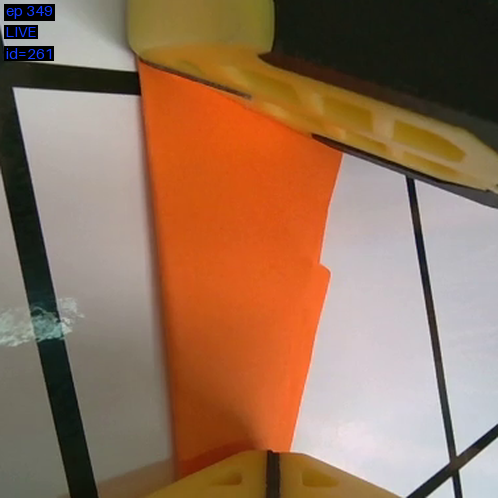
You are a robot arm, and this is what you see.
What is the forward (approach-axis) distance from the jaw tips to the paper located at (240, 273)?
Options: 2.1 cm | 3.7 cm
2.1 cm
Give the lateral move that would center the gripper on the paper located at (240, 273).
Left by 0.6 cm
